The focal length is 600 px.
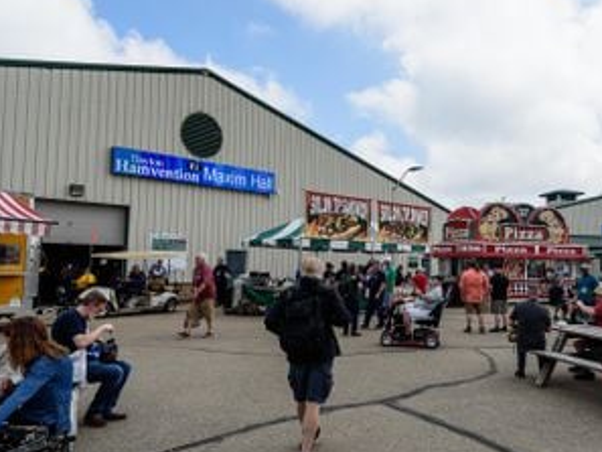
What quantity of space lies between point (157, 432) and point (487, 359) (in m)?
6.20

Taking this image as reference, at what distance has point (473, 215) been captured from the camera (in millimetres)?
23333

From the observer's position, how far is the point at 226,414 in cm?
690

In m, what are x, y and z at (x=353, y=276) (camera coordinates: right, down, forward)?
(1.47, 1.31, 15.49)

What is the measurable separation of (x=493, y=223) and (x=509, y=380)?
1566 centimetres

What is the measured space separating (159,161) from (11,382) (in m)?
19.9

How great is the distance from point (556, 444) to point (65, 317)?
4.76 meters

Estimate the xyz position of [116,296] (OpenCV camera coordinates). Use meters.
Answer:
(-5.61, 2.25, 20.41)

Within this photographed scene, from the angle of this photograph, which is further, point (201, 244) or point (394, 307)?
point (201, 244)

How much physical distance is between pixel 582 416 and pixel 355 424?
8.55 feet

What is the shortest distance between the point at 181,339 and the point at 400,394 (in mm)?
6658

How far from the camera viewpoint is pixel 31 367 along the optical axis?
4.43 metres

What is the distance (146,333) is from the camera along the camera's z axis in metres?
14.5

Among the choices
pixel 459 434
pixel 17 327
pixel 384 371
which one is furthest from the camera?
pixel 384 371

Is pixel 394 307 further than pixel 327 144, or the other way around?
pixel 327 144

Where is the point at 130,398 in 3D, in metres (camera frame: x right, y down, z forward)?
(-1.95, 2.07, 7.73)

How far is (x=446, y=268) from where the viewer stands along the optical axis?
109 feet

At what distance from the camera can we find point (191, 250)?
25.2 meters

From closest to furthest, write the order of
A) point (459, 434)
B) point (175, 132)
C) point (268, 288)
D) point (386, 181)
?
point (459, 434) < point (268, 288) < point (175, 132) < point (386, 181)

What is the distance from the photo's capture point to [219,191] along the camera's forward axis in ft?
85.7

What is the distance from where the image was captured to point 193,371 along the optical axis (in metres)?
9.38

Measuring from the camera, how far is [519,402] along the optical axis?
23.5ft

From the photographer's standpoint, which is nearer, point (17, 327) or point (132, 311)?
point (17, 327)
